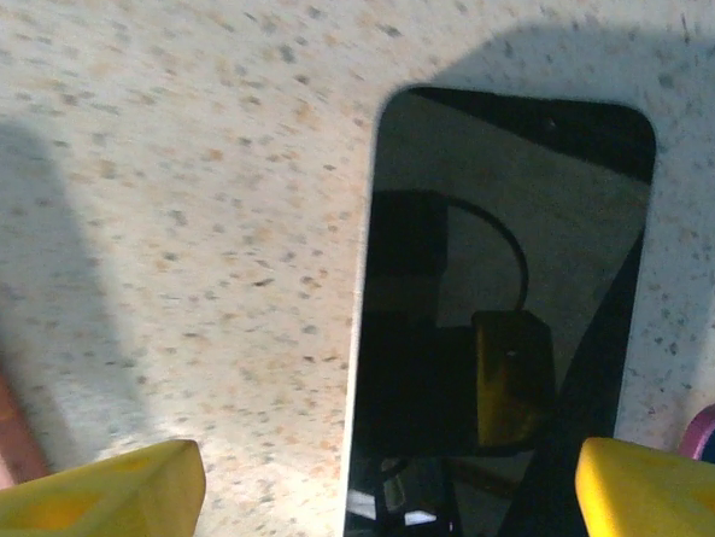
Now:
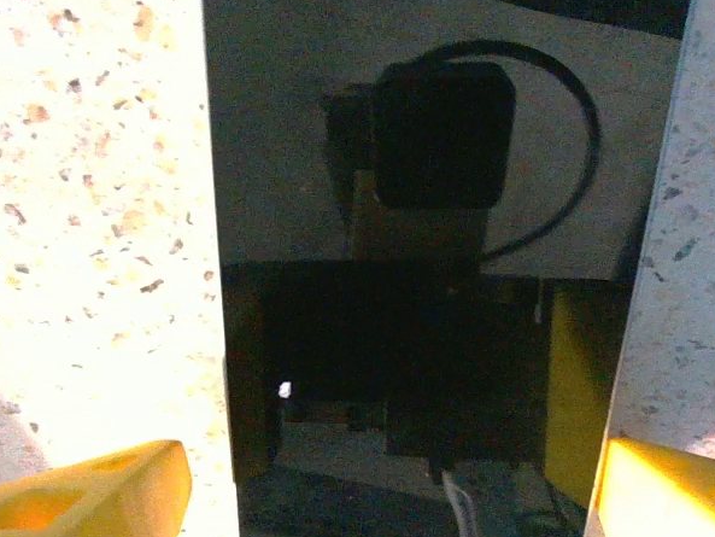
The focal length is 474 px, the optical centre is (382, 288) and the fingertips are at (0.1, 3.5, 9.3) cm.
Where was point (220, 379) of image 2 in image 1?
[296, 358]
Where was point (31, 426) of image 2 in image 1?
[139, 379]
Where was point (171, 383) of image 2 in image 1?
[258, 357]
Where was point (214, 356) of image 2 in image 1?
[296, 340]
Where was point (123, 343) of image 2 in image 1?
[229, 322]
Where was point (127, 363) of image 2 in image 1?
[228, 338]
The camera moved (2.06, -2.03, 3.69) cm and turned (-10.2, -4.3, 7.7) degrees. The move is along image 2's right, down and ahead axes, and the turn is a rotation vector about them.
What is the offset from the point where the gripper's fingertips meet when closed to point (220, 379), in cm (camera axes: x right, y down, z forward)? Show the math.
Match in image 1: (296, 358)
Lens distortion: small
Corrected for the turn = (296, 358) rotated by (10.2, 4.3, -7.7) degrees = (337, 281)
Parallax in x = 337 − 220 = 117 px
Pixels from centre = 337 − 382 = -45 px
Depth = (focal length × move right − pixels from centre × move ahead) / parallax = (474 × 2.06 − (-45) × 3.69) / 117 = (976.44 − (-166.05)) / 117 = 1142.49 / 117 = 9.8 cm
Right of the camera = (x − centre x) × depth / focal length = (220 − 382) × 9.8 / 474 = -3.3 cm
Down from the camera = (y − centre y) × depth / focal length = (379 − 288) × 9.8 / 474 = 1.9 cm
From the fingertips = (right, down, depth) − fingertips = (-3.3, 1.9, 9.8) − (0.1, 3.5, 9.3) = (-3.4, -1.6, 0.5) cm
Is that point where the fingertips would close? maybe
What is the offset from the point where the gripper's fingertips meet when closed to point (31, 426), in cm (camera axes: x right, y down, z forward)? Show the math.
Match in image 1: (139, 379)
Lens distortion: small
Corrected for the turn = (139, 379) rotated by (10.2, 4.3, -7.7) degrees = (195, 320)
Parallax in x = 195 − 31 = 164 px
Pixels from centre = 195 − 382 = -187 px
Depth = (focal length × move right − pixels from centre × move ahead) / parallax = (474 × 2.06 − (-187) × 3.69) / 164 = (976.44 − (-690.03)) / 164 = 1666.47 / 164 = 10.2 cm
Right of the camera = (x − centre x) × depth / focal length = (31 − 382) × 10.2 / 474 = -7.6 cm
Down from the camera = (y − centre y) × depth / focal length = (426 − 288) × 10.2 / 474 = 3.0 cm
From the fingertips = (right, down, depth) − fingertips = (-7.6, 3.0, 10.2) − (0.1, 3.5, 9.3) = (-7.7, -0.5, 0.9) cm
Is that point where the fingertips would close? no
